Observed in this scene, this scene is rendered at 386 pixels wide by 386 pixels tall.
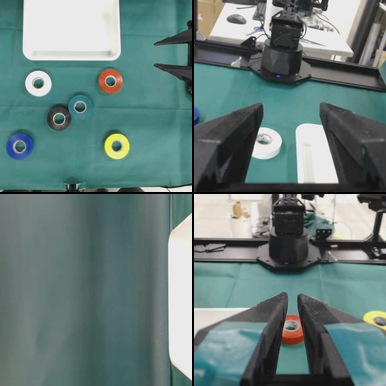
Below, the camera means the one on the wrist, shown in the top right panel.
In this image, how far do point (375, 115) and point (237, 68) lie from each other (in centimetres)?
44.3

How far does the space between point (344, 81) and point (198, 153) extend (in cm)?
84.3

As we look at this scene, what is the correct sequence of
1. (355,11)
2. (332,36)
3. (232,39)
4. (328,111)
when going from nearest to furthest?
(328,111) < (232,39) < (332,36) < (355,11)

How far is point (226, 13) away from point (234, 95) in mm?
892

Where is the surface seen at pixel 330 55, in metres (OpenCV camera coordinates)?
(0.205, -0.208, 1.318)

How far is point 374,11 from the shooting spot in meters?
2.424

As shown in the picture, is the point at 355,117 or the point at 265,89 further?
the point at 265,89

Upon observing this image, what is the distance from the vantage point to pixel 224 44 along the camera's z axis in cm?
95.3

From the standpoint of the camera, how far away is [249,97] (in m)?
0.700

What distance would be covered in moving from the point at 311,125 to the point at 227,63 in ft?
1.381

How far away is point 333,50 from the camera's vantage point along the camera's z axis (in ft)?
4.305

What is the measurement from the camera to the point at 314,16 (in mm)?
1766

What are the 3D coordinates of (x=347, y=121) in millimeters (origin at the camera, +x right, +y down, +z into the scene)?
(25, 11, 110)

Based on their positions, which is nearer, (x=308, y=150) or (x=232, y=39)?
(x=308, y=150)

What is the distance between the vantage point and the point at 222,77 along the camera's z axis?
2.507 feet

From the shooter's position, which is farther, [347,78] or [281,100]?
[347,78]

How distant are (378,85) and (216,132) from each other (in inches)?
34.87

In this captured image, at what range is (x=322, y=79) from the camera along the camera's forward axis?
863mm

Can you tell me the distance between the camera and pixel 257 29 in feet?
4.217

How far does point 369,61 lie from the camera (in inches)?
101.73

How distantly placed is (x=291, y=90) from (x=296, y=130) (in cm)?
24.9

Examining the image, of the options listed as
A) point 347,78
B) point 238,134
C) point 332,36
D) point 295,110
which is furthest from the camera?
point 332,36

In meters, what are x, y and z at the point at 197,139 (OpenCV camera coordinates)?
(-0.032, 0.015, 0.089)
